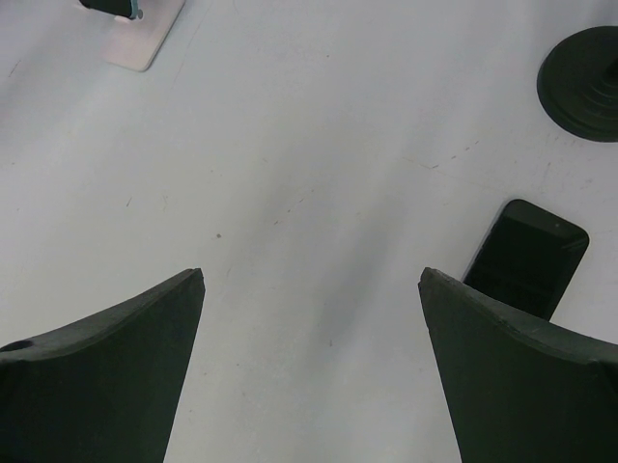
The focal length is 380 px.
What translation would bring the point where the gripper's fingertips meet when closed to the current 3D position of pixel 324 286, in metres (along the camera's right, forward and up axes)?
(0.011, 0.182, -0.029)

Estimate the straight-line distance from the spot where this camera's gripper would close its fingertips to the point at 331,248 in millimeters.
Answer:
191

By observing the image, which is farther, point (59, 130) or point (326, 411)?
point (59, 130)

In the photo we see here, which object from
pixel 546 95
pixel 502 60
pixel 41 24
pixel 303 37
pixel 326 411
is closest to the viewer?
pixel 326 411

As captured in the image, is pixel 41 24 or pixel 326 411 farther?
pixel 41 24

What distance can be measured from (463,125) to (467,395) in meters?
0.30

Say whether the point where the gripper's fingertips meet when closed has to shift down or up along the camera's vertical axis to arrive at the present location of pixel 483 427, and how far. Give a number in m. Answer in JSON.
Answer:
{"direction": "down", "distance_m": 0.033}

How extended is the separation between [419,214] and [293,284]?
128 mm

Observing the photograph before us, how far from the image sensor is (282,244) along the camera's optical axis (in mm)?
346

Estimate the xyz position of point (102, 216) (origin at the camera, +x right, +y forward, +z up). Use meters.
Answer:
(-0.212, 0.378, 0.018)

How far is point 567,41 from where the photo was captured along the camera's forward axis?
34.5cm

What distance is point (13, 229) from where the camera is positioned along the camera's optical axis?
38.8 centimetres

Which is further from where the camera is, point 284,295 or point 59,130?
point 59,130

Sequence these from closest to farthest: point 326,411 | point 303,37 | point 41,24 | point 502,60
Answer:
point 326,411 < point 502,60 < point 303,37 < point 41,24

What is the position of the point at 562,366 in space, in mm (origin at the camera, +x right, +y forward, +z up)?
(43, 65, -23)

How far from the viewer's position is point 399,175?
0.35 meters

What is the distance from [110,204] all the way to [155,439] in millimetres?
329

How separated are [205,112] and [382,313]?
0.882ft

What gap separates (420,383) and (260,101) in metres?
0.30

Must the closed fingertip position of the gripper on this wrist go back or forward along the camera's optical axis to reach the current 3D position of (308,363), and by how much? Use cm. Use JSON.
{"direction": "forward", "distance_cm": 16.9}

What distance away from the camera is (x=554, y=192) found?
0.33 meters

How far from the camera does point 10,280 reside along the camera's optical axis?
37.4cm

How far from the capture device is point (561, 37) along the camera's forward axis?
36.0 centimetres

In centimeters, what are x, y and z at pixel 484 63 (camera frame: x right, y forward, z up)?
(16.6, 36.4, 16.7)

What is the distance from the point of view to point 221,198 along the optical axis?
1.199 feet

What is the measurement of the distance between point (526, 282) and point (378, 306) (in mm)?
122

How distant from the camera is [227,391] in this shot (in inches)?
12.67
